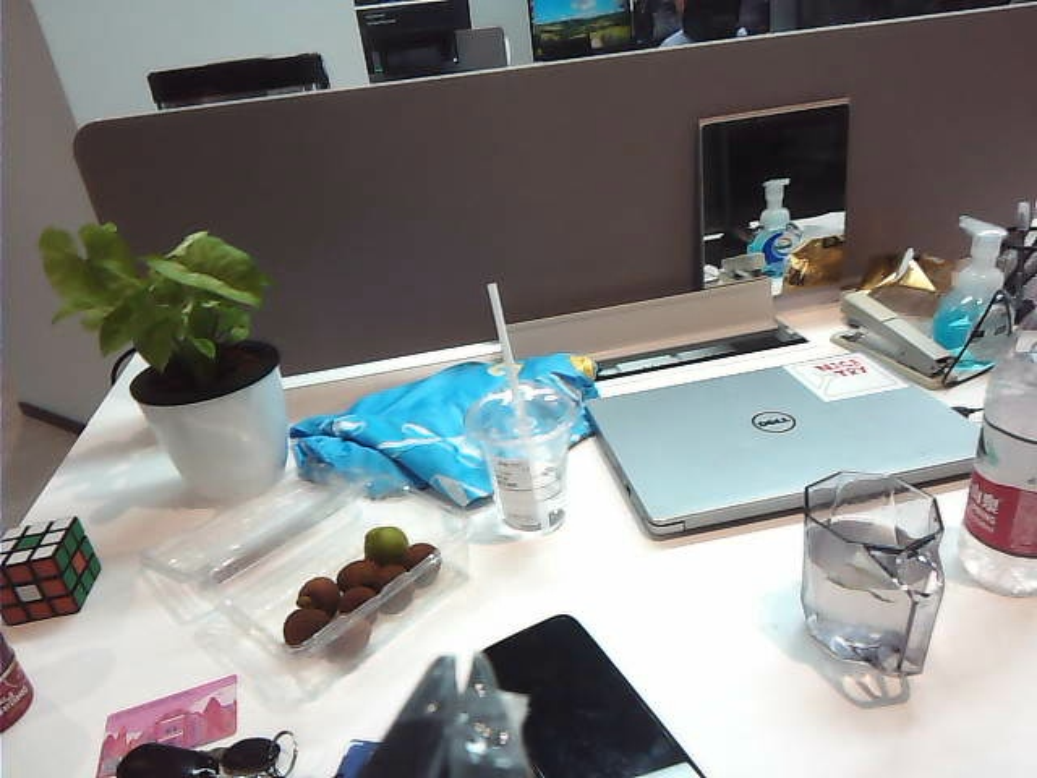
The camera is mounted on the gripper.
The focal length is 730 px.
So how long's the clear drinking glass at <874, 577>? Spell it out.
Twelve centimetres.
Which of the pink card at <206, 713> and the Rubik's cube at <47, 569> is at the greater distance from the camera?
The Rubik's cube.
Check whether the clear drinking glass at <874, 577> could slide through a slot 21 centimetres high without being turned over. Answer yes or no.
Yes.
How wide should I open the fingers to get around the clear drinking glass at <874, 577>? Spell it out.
Eight centimetres.
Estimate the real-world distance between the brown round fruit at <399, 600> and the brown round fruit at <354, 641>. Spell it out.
Four centimetres.
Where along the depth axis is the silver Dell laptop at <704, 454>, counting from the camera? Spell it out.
Sixty-eight centimetres.
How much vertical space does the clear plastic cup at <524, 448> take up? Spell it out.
Eleven centimetres.
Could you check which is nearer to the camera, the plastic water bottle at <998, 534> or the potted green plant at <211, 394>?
The plastic water bottle.
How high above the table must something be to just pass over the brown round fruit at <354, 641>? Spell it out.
Four centimetres.
